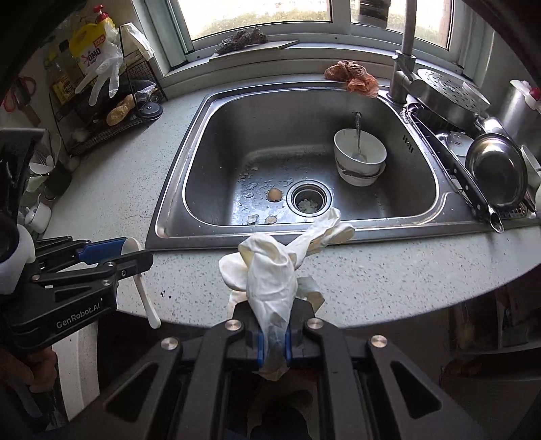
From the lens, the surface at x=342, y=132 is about 0.413 metres away.
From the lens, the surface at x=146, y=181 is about 0.298 metres away.
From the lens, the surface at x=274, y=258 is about 0.097 metres away.
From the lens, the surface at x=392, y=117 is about 0.329 metres away.
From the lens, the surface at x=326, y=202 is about 0.467 metres away.
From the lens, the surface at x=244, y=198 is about 0.490 metres away.
